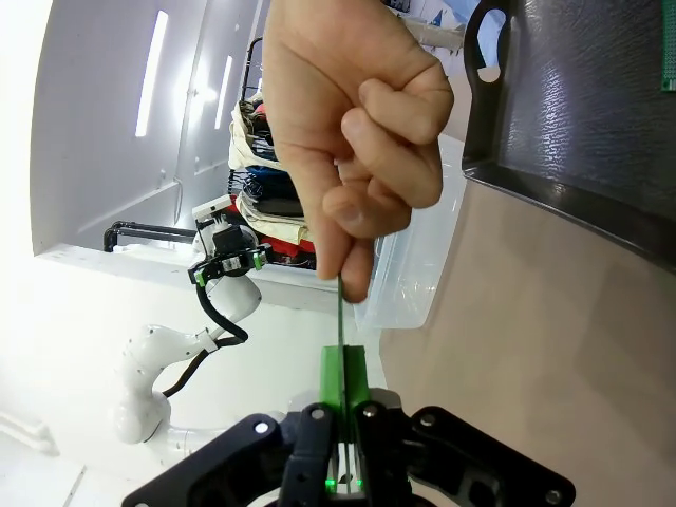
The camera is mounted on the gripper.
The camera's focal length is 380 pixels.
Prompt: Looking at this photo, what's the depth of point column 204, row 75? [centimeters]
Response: Maybe 398 cm.

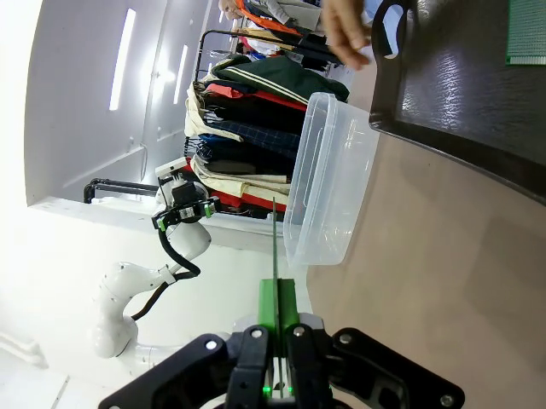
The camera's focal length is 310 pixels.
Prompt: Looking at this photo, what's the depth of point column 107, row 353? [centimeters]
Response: Maybe 69 cm.

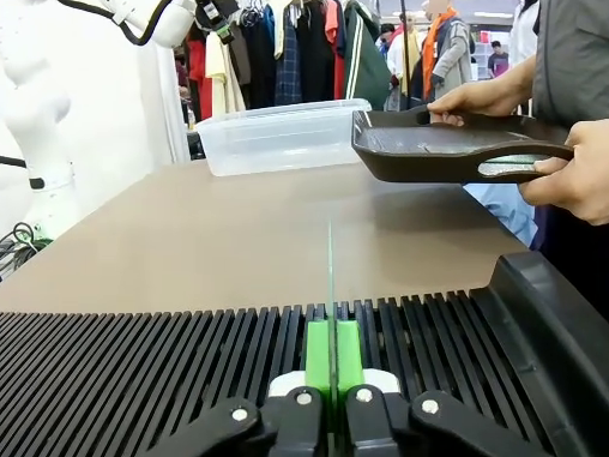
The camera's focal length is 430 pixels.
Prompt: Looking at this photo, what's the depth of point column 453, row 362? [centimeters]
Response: Maybe 22 cm.

